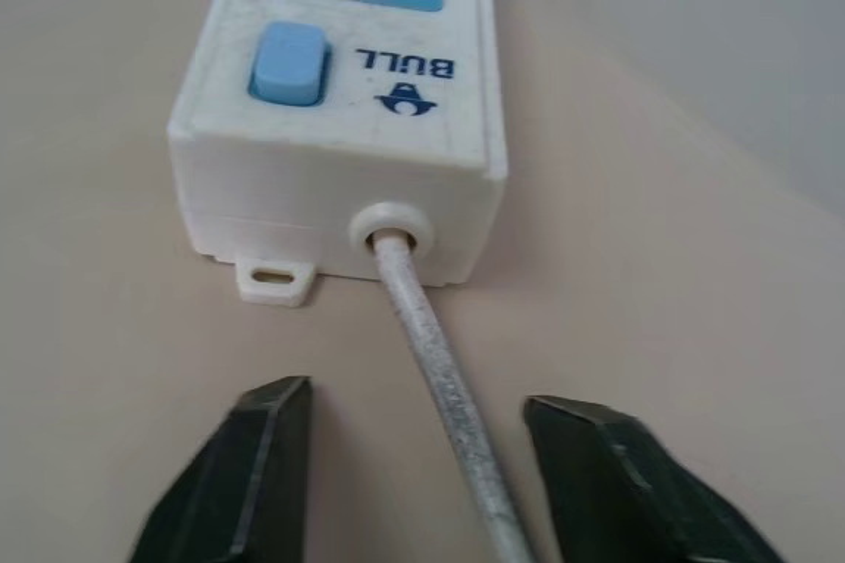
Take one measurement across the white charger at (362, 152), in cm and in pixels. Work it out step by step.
True size: about 6.0 cm
Edges: (172, 152), (504, 152)
Apparent size = 504 - 172 = 332 px
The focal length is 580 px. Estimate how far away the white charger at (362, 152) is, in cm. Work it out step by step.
Distance from the camera = focal length * true size / apparent size = 580 * 6.0 / 332 = 10.5 cm
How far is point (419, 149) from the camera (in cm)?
10.2
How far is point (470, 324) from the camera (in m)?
0.12
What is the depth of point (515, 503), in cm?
9.4
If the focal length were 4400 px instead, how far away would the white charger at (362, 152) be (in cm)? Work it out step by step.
Distance from the camera = focal length * true size / apparent size = 4400 * 6.0 / 332 = 79.5 cm
